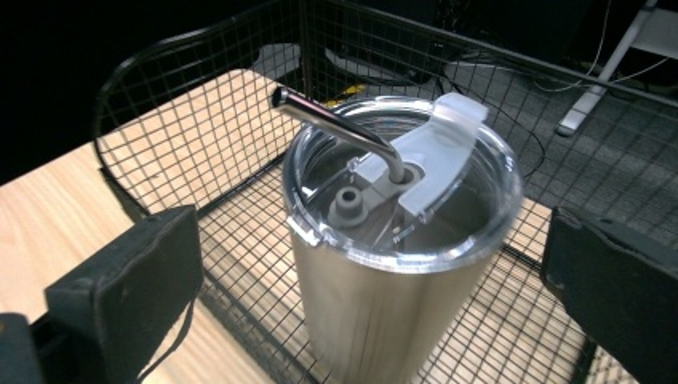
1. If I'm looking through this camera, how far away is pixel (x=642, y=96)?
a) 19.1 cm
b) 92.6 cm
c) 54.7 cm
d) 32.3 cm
a) 19.1 cm
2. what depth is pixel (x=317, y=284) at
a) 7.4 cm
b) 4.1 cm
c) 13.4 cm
c) 13.4 cm
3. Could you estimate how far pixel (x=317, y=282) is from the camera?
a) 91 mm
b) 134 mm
b) 134 mm
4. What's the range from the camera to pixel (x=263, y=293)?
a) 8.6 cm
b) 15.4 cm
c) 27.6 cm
c) 27.6 cm
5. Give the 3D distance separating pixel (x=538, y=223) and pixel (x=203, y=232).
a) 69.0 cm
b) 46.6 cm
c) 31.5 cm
c) 31.5 cm
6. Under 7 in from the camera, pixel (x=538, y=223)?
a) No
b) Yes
a) No
